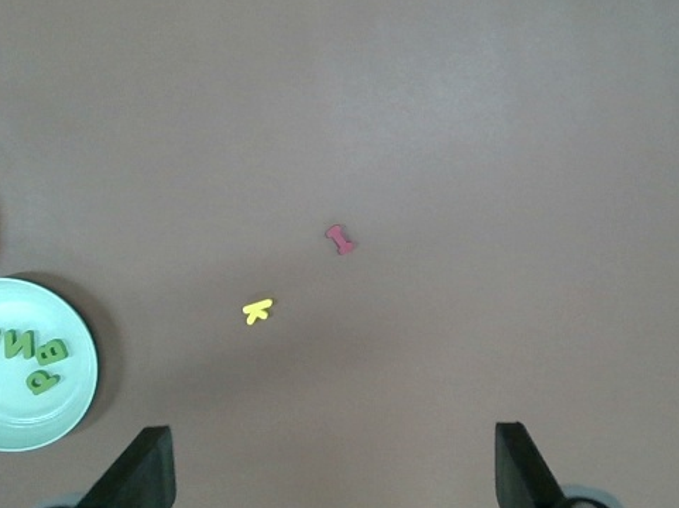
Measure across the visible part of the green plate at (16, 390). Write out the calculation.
Physical size ≈ 19.6 cm
Opposite edges: (7, 278), (7, 450)
Apparent size = 450 - 278 = 172 px
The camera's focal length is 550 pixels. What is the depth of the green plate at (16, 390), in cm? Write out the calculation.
Distance = focal length × physical size / apparent size = 550 × 19.6 / 172 = 62.7 cm
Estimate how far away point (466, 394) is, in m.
0.64
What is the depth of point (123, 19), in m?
0.58
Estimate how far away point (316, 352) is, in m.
0.63
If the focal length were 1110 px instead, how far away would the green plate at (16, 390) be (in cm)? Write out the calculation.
Distance = focal length × physical size / apparent size = 1110 × 19.6 / 172 = 126.5 cm
